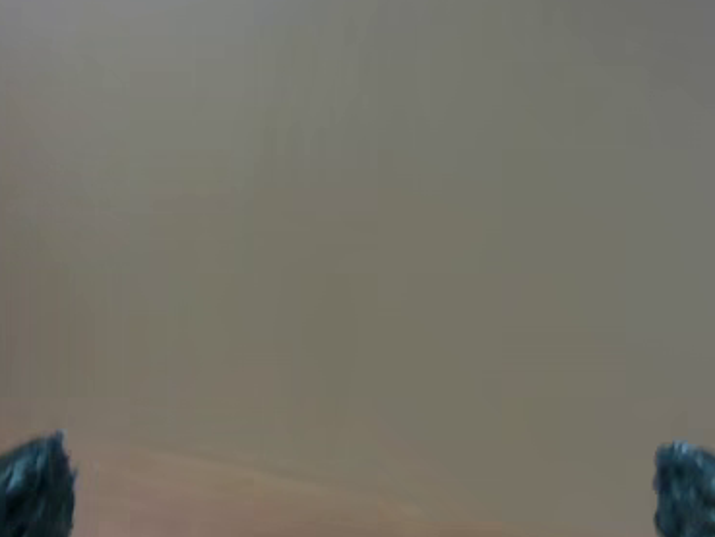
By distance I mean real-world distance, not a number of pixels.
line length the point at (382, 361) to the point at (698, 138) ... 15 in
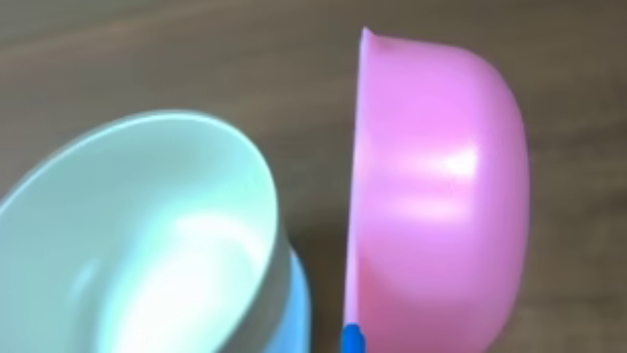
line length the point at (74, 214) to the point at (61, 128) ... 8 in
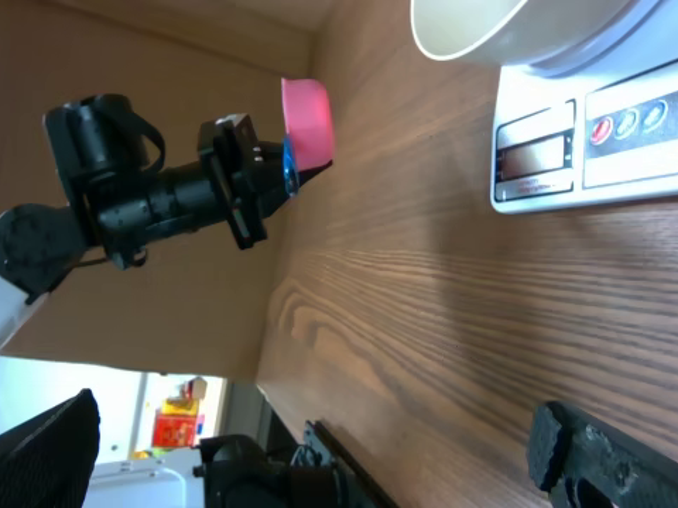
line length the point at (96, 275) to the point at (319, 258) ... 19 in
